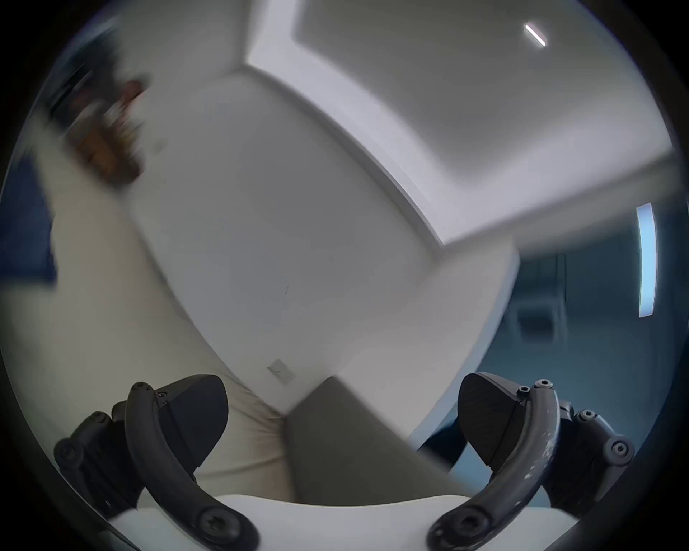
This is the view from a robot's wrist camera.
**Question:** How far into the scene is pixel <449, 308>, counting from the camera (metres)? Number only.
**Answer:** 1.17

**Question:** In this picture, how far from the camera is pixel <271, 157> (metres)? Number only.
**Answer:** 1.45

**Question:** Depth estimate for pixel <246, 206>, please. Answer in metres. Number only.
**Answer:** 1.32

**Question:** How far away does pixel <300, 292> sit from the point where this was shot (metres)? Number only.
**Answer:** 1.37

**Question:** If I'm looking through this camera, how far away is pixel <323, 128> (metres)? Number only.
**Answer:** 1.67

